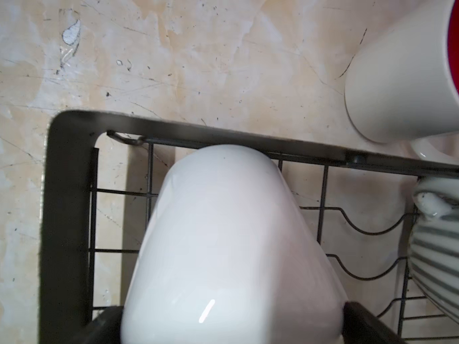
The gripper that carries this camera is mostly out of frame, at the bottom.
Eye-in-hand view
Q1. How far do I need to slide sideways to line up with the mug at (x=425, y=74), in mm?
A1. Right by 110 mm

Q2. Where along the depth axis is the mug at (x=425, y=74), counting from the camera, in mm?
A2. About 127 mm

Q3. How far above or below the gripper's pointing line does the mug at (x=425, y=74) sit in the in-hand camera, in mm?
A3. Up by 89 mm

